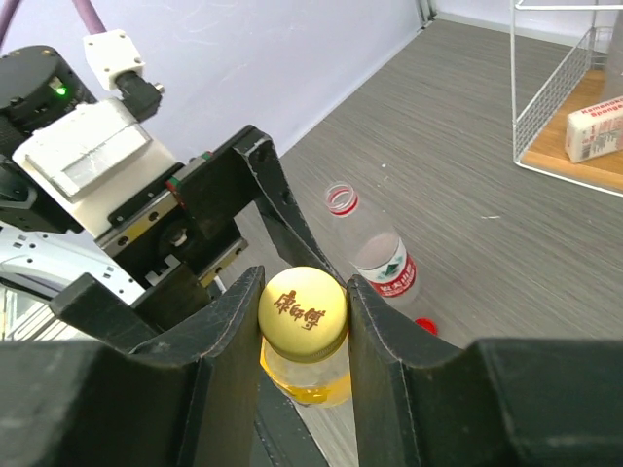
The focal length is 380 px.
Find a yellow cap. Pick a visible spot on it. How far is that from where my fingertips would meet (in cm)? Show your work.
Where the fingertips would meet: pixel (305, 279), depth ~ 14.9 cm
Yellow cap: pixel (302, 313), depth ~ 12.2 cm
Forward = object depth - fingertip depth = 12.2 - 14.9 = -2.7 cm
Right of the fingertips ~ -0.1 cm
Down from the fingertips ~ 0.8 cm
Straight-line distance = sqrt(forward**2 + right**2 + down**2) = sqrt((-2.7)**2 + (-0.1)**2 + 0.8**2) = 2.8 cm
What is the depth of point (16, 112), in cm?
19.1
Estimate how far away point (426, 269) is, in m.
0.527
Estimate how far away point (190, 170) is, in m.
0.208
